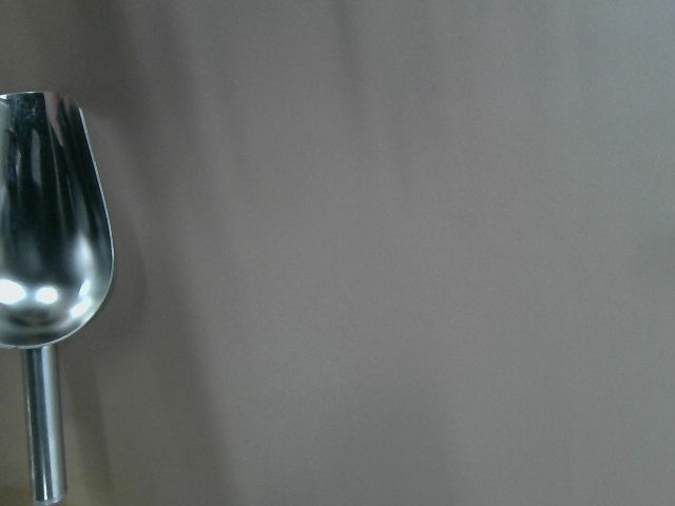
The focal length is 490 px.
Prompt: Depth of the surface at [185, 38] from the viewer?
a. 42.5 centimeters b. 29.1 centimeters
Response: b. 29.1 centimeters

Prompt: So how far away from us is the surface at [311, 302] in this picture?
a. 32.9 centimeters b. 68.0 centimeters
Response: a. 32.9 centimeters

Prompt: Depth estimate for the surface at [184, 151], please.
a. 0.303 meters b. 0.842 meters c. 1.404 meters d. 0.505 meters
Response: a. 0.303 meters

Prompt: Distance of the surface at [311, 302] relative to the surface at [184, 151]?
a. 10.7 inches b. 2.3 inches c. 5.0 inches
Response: c. 5.0 inches

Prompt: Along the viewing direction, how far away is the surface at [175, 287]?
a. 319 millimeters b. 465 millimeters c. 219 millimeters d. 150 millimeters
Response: a. 319 millimeters

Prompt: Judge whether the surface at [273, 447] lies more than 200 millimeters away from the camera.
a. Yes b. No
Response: a. Yes

